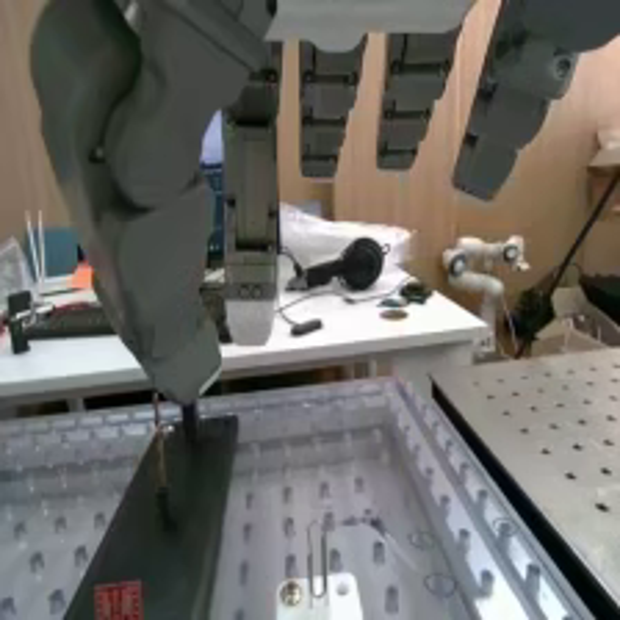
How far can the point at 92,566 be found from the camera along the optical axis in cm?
19.9

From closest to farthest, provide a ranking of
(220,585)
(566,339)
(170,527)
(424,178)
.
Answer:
(220,585), (170,527), (566,339), (424,178)

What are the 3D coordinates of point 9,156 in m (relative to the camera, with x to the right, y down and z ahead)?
(-1.891, -0.714, 2.338)

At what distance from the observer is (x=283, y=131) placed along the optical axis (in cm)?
241.1

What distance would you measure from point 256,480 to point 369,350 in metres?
0.428

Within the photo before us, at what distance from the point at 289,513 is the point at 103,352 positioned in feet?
1.968

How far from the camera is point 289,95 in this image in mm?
2379

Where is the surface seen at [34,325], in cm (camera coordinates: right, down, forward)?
(-61.7, 2.7, 83.0)

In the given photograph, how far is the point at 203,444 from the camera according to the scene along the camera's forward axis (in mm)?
290

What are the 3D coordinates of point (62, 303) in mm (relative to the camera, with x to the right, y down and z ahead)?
(-697, -12, 1041)

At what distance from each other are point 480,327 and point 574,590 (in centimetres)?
53.7

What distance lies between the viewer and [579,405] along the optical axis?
0.318 m

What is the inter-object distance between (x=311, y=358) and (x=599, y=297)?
6.606 ft

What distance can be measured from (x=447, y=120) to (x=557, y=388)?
7.833 feet

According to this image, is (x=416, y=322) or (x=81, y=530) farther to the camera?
(x=416, y=322)

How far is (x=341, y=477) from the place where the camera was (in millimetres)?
260

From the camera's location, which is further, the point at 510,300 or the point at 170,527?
the point at 510,300

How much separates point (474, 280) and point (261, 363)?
203.0cm

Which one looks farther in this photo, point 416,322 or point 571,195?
point 571,195

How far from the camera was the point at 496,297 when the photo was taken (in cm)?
236.7

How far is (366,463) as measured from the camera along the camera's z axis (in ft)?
0.894

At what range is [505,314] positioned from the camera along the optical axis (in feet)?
8.765

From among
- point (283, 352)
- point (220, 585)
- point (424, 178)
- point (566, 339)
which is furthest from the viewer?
point (424, 178)
